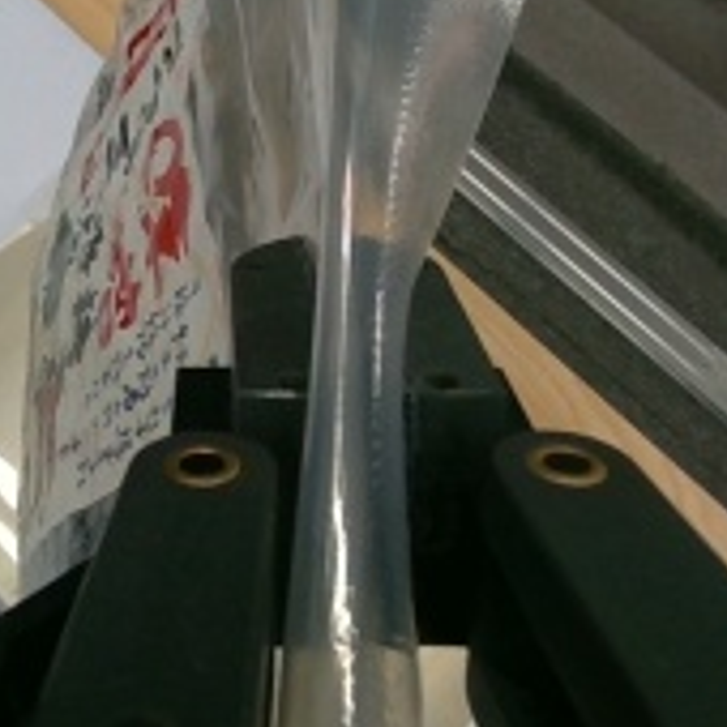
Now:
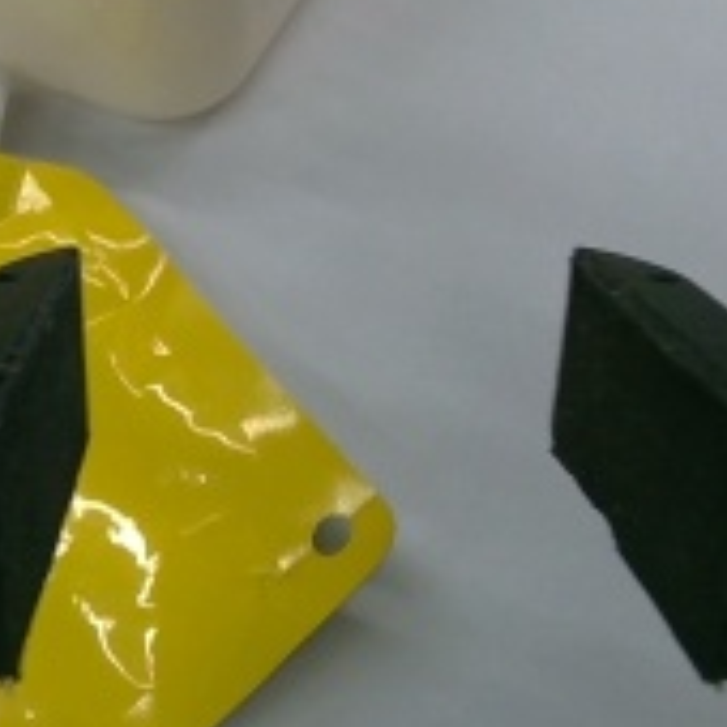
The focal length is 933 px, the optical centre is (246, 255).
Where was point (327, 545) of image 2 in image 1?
out of view
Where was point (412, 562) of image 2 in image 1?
out of view
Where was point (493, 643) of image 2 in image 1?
out of view
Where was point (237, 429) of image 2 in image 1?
out of view
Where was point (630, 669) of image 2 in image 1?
out of view
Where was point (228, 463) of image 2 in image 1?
out of view
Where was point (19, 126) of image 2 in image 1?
out of view
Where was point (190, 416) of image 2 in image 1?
out of view
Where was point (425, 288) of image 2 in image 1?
out of view
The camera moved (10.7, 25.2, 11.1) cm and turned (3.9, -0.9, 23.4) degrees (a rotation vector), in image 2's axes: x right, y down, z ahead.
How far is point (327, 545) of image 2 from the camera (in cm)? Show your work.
Match in image 1: out of view, so can't triangulate
Estimated depth ≈ 14.9 cm
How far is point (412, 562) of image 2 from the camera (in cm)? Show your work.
Match in image 1: out of view, so can't triangulate
Estimated depth ≈ 15.7 cm
